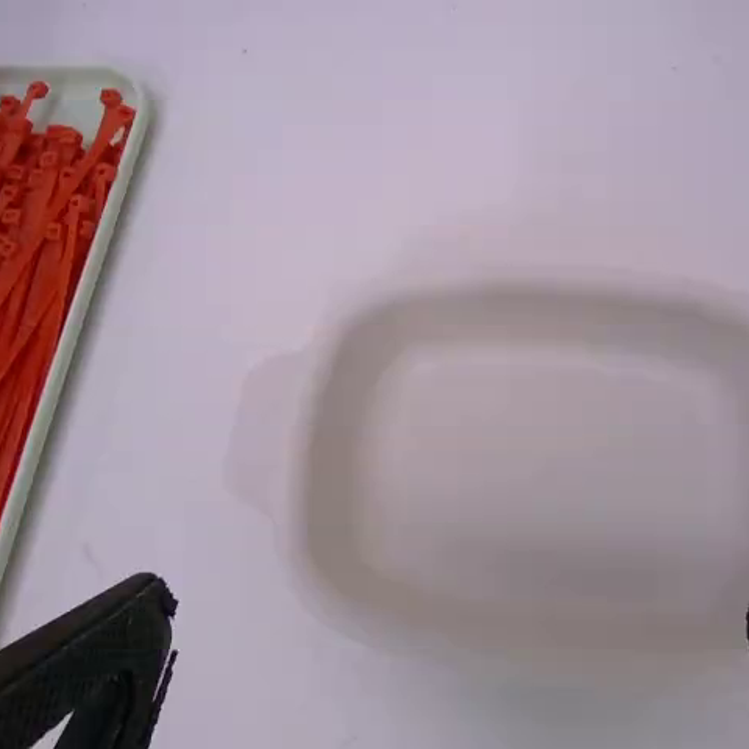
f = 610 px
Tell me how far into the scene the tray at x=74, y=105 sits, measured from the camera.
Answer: 13.3 in.
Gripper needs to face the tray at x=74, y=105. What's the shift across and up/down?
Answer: 8.5 in to the left / 2.5 in up.
